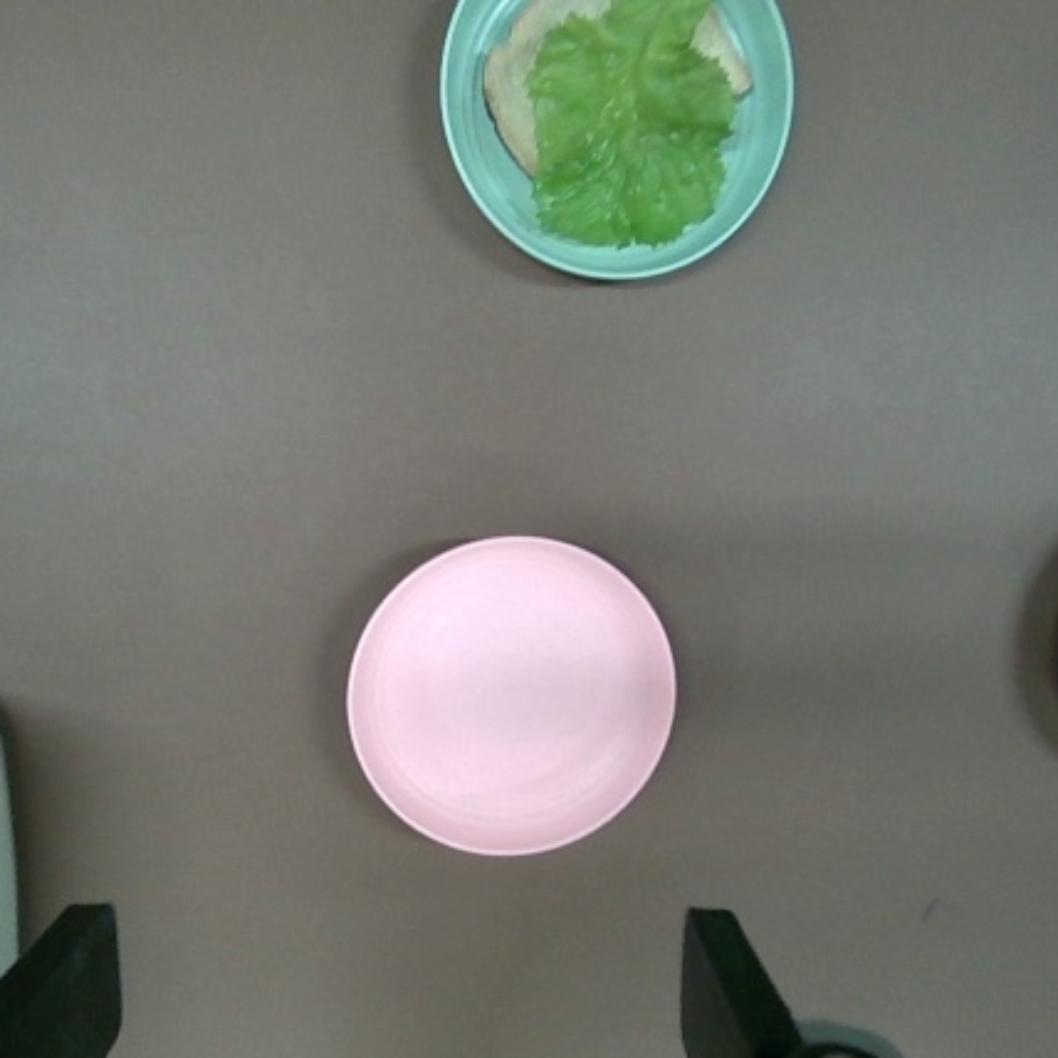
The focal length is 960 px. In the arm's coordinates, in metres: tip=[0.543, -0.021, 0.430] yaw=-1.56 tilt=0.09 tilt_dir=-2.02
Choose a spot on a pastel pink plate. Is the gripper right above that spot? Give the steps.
Pastel pink plate: pixel (510, 681)
Going straight down, the gripper lands at: (387, 621)
Error right in the image ≈ 0.075 m
Error up in the image ≈ -0.042 m
Image right, in the arm's axes = (cos(yaw), sin(yaw)) = (cos(-1.56), sin(-1.56)) = (0.011, -1.000)
Image up, in the arm's axes = (-sin(yaw), cos(yaw)) = (1.000, 0.011)
Move = error right · image right + error up · image up = 0.075 · (0.011, -1.000) + (-0.042) · (1.000, 0.011) = (-0.041, -0.075) m
New position = tip + move = (0.543, -0.021) + (-0.041, -0.075) = (0.502, -0.096) m
Distance to move = √((-0.041)² + (-0.075)²) = 0.085 m
Lined up (within 0.02 m)? 0.085 ≥ 0.02, so no
